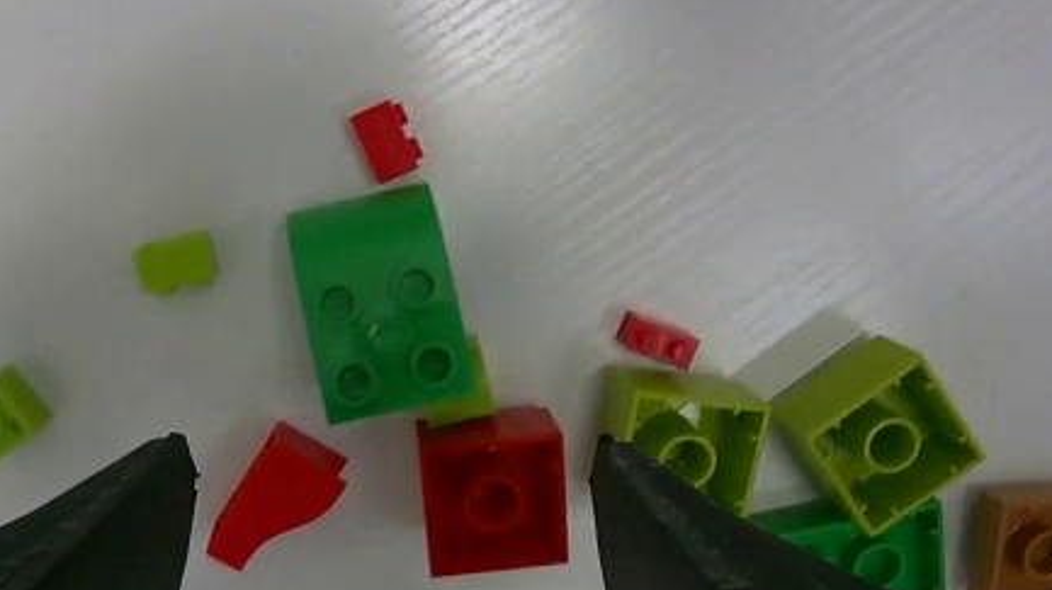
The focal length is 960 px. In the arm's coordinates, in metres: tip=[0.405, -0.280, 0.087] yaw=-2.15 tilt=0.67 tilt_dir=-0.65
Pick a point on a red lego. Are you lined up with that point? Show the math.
Red lego: pixel (496, 498)
Going straight down, the gripper lands at: (385, 386)
Offset right in the image: about 0.024 m
Offset up in the image: about -0.030 m
Image right, in the arm's axes = (cos(yaw), sin(yaw)) = (cos(-2.15), sin(-2.15)) = (-0.547, -0.837)
Image up, in the arm's axes = (-sin(yaw), cos(yaw)) = (0.837, -0.547)
Move = offset right * image right + offset up * image up = 0.024 * (-0.547, -0.837) + (-0.030) * (0.837, -0.547) = (-0.038, -0.004) m
Goal = tip + move = (0.405, -0.280) + (-0.038, -0.004) = (0.367, -0.284) m
Distance to move = sqrt((-0.038)^2 + (-0.004)^2) = 0.038 m
Lined up (within 0.02 m)? 0.038 >= 0.02, so no
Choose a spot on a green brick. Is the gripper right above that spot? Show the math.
Green brick: pixel (370, 265)
Going straight down, the gripper lands at: (385, 386)
Offset right in the image: about -0.003 m
Offset up in the image: about 0.024 m
Image right, in the arm's axes = (cos(yaw), sin(yaw)) = (cos(-2.15), sin(-2.15)) = (-0.547, -0.837)
Image up, in the arm's axes = (-sin(yaw), cos(yaw)) = (0.837, -0.547)
Move = offset right * image right + offset up * image up = -0.003 * (-0.547, -0.837) + 0.024 * (0.837, -0.547) = (0.022, -0.011) m
Goal = tip + move = (0.405, -0.280) + (0.022, -0.011) = (0.427, -0.291) m
Distance to move = sqrt(0.022^2 + (-0.011)^2) = 0.025 m
Lined up (within 0.02 m)? 0.025 >= 0.02, so no
